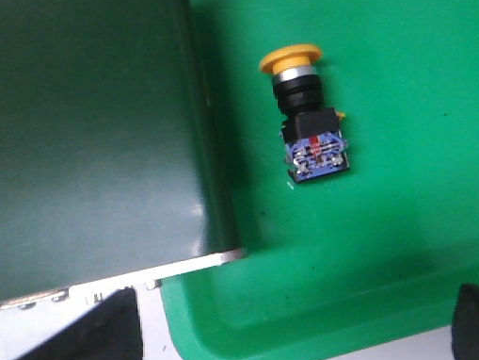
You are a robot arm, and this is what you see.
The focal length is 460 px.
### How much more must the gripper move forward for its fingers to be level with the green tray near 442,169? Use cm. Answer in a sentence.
Counting only the direction the gripper points, the green tray near 442,169 is ahead of the jaw tips by 18.7 centimeters.

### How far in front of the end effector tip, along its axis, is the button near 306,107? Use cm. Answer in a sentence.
The axial distance from the jaws to the button near 306,107 is 17.1 centimeters.

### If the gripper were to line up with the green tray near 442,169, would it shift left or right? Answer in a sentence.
The lateral correction needed for the green tray near 442,169 is to the right.

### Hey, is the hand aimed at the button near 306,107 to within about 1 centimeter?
nope

